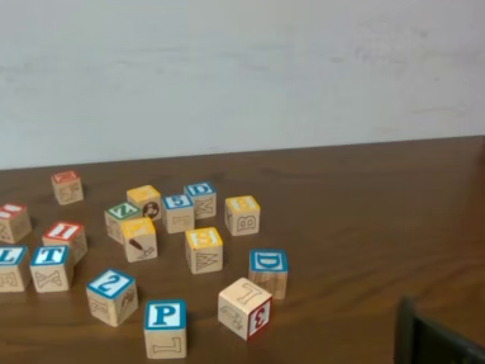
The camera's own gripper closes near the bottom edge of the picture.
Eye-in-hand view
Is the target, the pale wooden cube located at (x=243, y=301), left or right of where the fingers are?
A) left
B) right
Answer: B) right
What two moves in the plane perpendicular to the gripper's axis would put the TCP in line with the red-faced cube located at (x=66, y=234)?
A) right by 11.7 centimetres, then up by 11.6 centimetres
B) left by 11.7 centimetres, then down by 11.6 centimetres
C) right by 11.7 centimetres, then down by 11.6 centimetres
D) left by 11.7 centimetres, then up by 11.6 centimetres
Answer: B) left by 11.7 centimetres, then down by 11.6 centimetres
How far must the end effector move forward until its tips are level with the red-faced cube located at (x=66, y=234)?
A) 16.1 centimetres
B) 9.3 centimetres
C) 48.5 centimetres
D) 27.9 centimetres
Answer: D) 27.9 centimetres
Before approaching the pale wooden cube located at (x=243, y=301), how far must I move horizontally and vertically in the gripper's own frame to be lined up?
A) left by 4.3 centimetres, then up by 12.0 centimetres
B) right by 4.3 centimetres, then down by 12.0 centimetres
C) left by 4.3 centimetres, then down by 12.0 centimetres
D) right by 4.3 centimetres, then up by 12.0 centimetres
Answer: B) right by 4.3 centimetres, then down by 12.0 centimetres
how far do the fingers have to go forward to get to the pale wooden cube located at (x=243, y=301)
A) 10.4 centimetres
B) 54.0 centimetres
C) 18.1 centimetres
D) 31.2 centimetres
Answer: C) 18.1 centimetres
